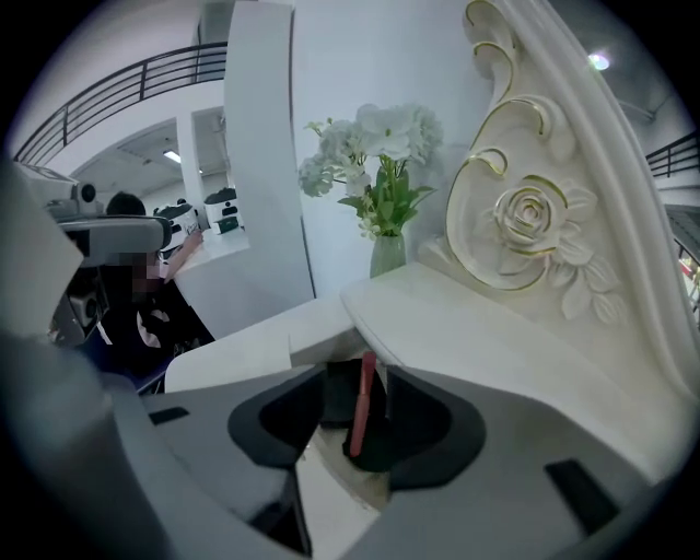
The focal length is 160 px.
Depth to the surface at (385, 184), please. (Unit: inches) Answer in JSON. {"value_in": 6.2}
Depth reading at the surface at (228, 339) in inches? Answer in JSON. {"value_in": 9.3}
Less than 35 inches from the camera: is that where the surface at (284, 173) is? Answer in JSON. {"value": true}
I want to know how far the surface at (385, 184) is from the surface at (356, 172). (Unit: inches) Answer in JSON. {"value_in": 2.3}
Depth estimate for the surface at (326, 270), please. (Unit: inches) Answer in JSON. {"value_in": 26.1}
